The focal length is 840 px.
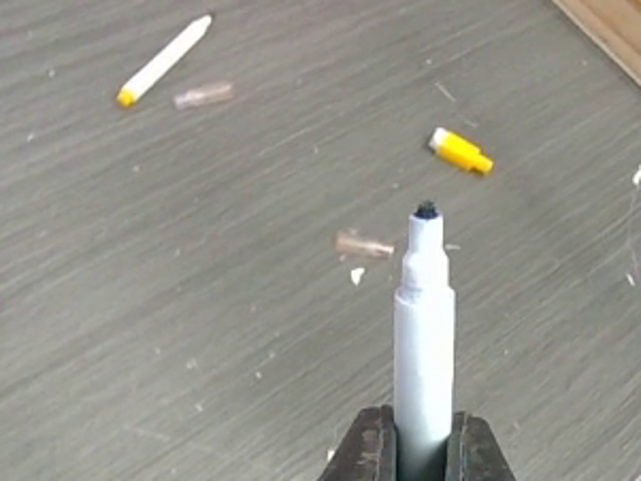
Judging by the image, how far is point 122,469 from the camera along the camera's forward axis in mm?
391

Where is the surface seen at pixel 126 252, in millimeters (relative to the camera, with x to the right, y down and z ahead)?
(-98, 7, 443)

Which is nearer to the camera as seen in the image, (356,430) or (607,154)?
(356,430)

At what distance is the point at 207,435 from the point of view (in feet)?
1.34

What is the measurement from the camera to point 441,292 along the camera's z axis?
11.9 centimetres

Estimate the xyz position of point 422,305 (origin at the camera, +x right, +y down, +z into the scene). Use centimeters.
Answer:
(1.5, 0.9, 11.8)

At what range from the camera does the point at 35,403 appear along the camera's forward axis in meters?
0.40

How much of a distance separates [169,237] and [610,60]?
35.5 cm

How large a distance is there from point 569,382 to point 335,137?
20.2cm

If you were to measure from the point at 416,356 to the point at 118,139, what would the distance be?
0.38m

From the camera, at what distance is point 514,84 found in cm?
57.1

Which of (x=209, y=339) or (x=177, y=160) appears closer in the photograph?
(x=209, y=339)

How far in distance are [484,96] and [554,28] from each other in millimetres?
98

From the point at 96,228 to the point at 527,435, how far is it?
25.5cm

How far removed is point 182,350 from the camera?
0.42 m

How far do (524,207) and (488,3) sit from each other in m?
0.17

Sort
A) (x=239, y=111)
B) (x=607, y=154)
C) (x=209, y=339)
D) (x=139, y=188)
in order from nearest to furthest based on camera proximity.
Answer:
(x=209, y=339) → (x=139, y=188) → (x=239, y=111) → (x=607, y=154)

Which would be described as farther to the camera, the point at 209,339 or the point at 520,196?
the point at 520,196

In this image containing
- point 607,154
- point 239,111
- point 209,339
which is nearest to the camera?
point 209,339

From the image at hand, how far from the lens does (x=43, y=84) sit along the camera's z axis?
47.8 cm

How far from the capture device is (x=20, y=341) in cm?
40.9

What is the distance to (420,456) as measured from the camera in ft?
0.41

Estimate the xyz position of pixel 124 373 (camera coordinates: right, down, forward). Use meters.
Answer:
(-0.094, 0.065, 0.413)
